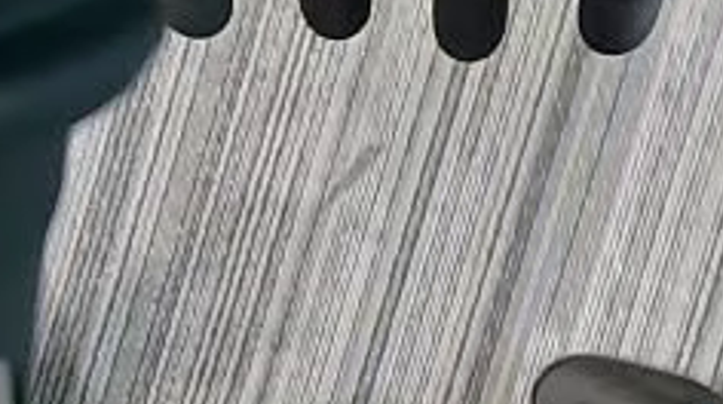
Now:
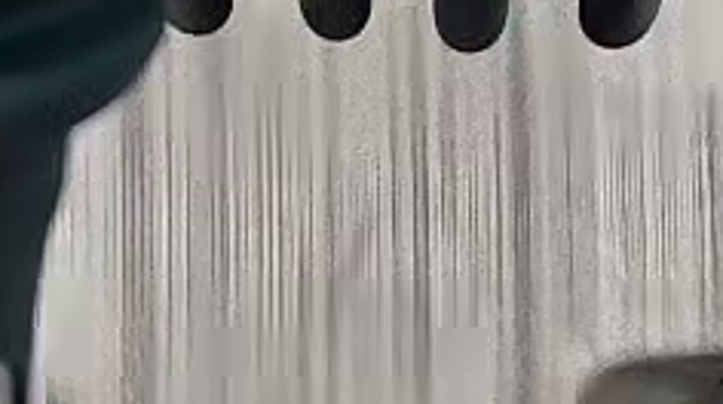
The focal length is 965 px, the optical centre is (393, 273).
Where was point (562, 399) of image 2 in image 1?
[520, 375]
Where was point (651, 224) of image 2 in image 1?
[663, 231]
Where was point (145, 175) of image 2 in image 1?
hidden
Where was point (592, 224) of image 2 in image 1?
[605, 213]
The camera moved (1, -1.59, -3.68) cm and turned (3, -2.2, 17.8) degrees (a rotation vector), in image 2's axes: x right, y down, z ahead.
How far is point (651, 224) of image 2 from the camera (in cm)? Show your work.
Match in image 1: (663, 231)
Lens distortion: small
Without the rotation = (663, 231) rotated by (-3, 2.2, -17.8) degrees = (684, 194)
Disparity in x = 684 − 651 = 33 px
Pixels from centre = 684 − 393 = 291 px
Depth = (focal length × move right − pixels from centre × move ahead) / disparity = (965 × 1 − 291 × (-3.68)) / 33 = (965 − (-1070.88)) / 33 = 2035.88 / 33 = 61.7 cm
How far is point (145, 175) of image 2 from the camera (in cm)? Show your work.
Match in image 1: hidden, so can't triangulate
Estimated depth ≈ 69.3 cm
